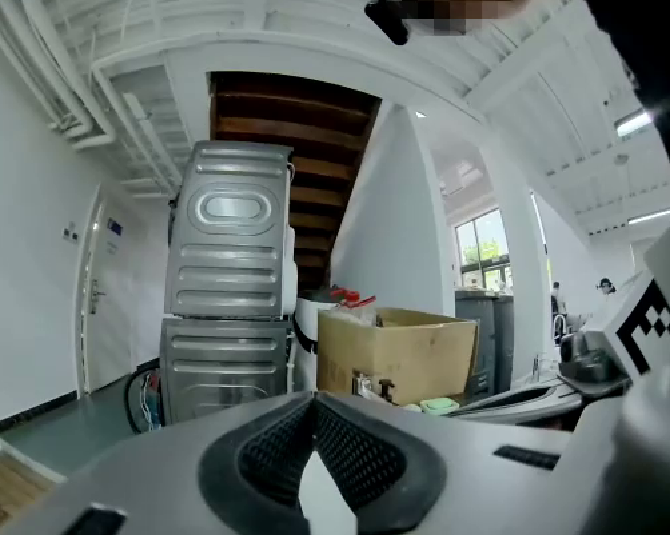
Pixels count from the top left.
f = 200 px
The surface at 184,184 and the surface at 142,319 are 2498 mm apart.
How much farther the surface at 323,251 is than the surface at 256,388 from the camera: 1746 mm.
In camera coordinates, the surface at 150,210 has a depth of 2124 mm.
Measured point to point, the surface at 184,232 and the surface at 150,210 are 2517 mm apart.
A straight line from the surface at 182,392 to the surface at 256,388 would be 301 mm long.
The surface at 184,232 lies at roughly 681 mm from the camera.
